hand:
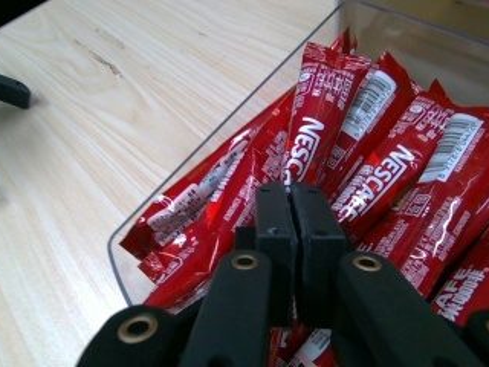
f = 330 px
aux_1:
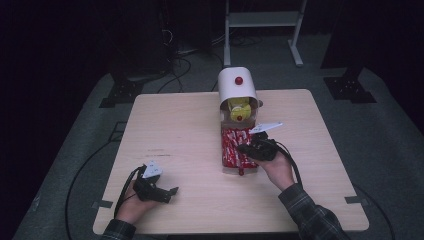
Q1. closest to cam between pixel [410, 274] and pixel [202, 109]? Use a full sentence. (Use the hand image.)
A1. For pixel [410, 274] versus pixel [202, 109], closer to the camera is pixel [410, 274].

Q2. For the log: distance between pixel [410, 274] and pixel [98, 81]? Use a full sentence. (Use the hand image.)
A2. The distance of pixel [410, 274] from pixel [98, 81] is about 292 millimetres.

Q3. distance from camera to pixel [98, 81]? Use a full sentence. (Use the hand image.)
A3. Looking through the camera, pixel [98, 81] is about 298 millimetres away.

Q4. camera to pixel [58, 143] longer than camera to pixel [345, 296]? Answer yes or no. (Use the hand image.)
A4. Yes.

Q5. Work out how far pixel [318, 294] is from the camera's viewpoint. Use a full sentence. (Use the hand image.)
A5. The distance between the lens and pixel [318, 294] is 76 millimetres.

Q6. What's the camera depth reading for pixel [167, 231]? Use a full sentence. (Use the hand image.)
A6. Relative to the camera, pixel [167, 231] sits at a depth of 137 millimetres.

